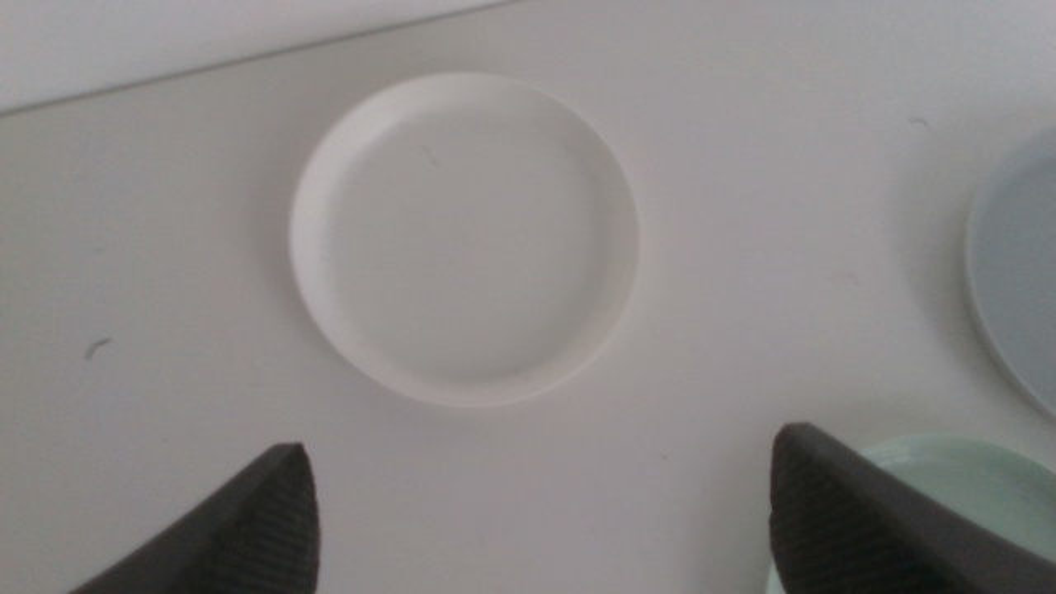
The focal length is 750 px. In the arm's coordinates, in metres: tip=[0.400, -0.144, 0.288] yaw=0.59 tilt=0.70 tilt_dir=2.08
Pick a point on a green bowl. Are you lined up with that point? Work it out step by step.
Green bowl: pixel (974, 485)
Going straight down, the gripper lands at: (510, 537)
Error right in the picture ≈ 0.231 m
Error up in the picture ≈ 0.018 m
Picture right, in the arm's axes = (cos(yaw), sin(yaw)) = (cos(0.59), sin(0.59)) = (0.831, 0.556)
Picture up, in the arm's axes = (-sin(yaw), cos(yaw)) = (-0.556, 0.831)
Move = error right × picture right + error up × picture up = 0.231 × (0.831, 0.556) + 0.018 × (-0.556, 0.831) = (0.182, 0.143) m
New position = tip + move = (0.400, -0.144) + (0.182, 0.143) = (0.582, -0.001) m
Length of the move = √(0.182² + 0.143²) = 0.231 m
Lined up (within 0.02 m)? 0.231 ≥ 0.02, so no
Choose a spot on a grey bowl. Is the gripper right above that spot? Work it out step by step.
Grey bowl: pixel (1015, 271)
Going straight down, the gripper lands at: (510, 537)
Error right in the picture ≈ 0.284 m
Error up in the picture ≈ 0.133 m
Picture right, in the arm's axes = (cos(yaw), sin(yaw)) = (cos(0.59), sin(0.59)) = (0.831, 0.556)
Picture up, in the arm's axes = (-sin(yaw), cos(yaw)) = (-0.556, 0.831)
Move = error right × picture right + error up × picture up = 0.284 × (0.831, 0.556) + 0.133 × (-0.556, 0.831) = (0.162, 0.268) m
New position = tip + move = (0.400, -0.144) + (0.162, 0.268) = (0.562, 0.124) m
Length of the move = √(0.162² + 0.268²) = 0.313 m
Lined up (within 0.02 m)? 0.313 ≥ 0.02, so no
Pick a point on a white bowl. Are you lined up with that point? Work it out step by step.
White bowl: pixel (466, 236)
Going straight down, the gripper lands at: (510, 537)
Error right in the picture ≈ -0.021 m
Error up in the picture ≈ 0.161 m
Picture right, in the arm's axes = (cos(yaw), sin(yaw)) = (cos(0.59), sin(0.59)) = (0.831, 0.556)
Picture up, in the arm's axes = (-sin(yaw), cos(yaw)) = (-0.556, 0.831)
Move = error right × picture right + error up × picture up = -0.021 × (0.831, 0.556) + 0.161 × (-0.556, 0.831) = (-0.107, 0.122) m
New position = tip + move = (0.400, -0.144) + (-0.107, 0.122) = (0.293, -0.022) m
Length of the move = √((-0.107)² + 0.122²) = 0.162 m
Lined up (within 0.02 m)? 0.162 ≥ 0.02, so no
